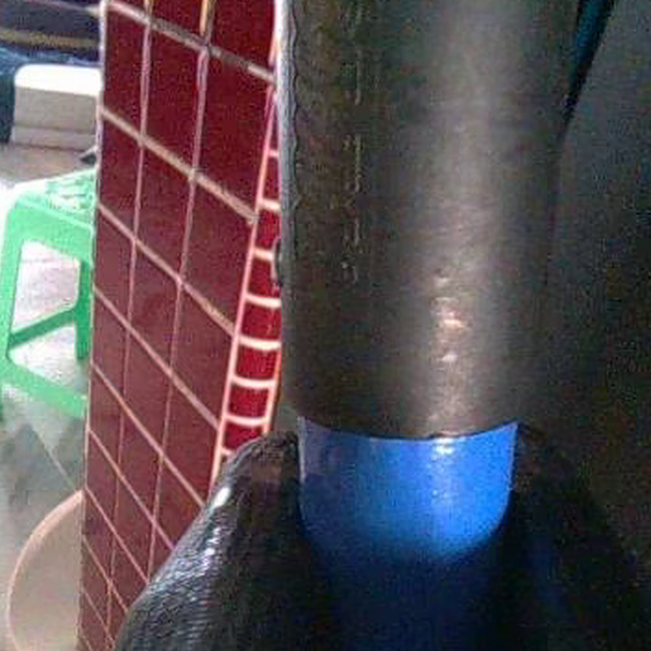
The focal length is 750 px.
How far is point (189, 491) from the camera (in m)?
0.389
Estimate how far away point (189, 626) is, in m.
0.061
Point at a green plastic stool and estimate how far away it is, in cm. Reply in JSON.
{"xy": [49, 213], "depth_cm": 111.9}
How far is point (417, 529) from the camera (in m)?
0.066
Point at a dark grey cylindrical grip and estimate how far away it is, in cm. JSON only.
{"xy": [424, 78], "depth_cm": 5.7}
